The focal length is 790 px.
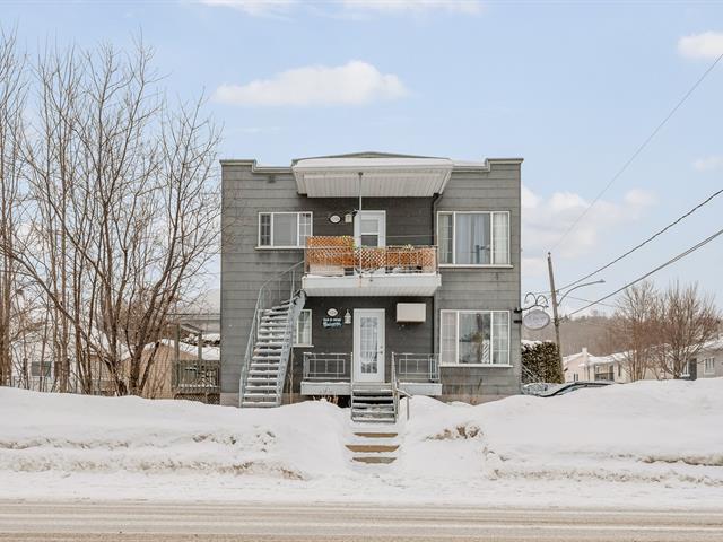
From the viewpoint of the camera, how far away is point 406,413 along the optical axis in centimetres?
1805

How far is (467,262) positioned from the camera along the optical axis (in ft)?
83.7

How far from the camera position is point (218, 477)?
1311 centimetres

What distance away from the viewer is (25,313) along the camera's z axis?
925 inches

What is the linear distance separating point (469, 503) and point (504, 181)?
16.1 metres

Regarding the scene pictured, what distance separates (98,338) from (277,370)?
5075 millimetres

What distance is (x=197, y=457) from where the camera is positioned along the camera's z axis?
1344cm

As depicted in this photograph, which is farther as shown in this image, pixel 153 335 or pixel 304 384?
pixel 304 384

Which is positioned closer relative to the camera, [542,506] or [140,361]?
[542,506]

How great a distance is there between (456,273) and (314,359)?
5.33 m

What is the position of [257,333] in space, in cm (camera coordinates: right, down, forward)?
(-329, 197, 2478)

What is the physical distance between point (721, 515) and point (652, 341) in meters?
43.5

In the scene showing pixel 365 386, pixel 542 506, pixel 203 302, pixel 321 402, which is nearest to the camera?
pixel 542 506

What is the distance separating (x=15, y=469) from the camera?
1315cm

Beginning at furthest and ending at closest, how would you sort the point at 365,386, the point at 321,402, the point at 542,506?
the point at 365,386, the point at 321,402, the point at 542,506

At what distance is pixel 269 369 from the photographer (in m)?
22.8

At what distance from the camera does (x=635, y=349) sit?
51406 millimetres

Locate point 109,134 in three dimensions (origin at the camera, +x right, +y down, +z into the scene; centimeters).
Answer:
(-630, -340, 1966)

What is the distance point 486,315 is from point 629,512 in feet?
49.9

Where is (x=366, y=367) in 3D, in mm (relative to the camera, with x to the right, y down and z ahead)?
(162, 3082, 25125)

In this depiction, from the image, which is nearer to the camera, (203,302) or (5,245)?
(5,245)

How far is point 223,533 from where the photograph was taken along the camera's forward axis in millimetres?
8117

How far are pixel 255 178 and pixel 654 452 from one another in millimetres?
16120
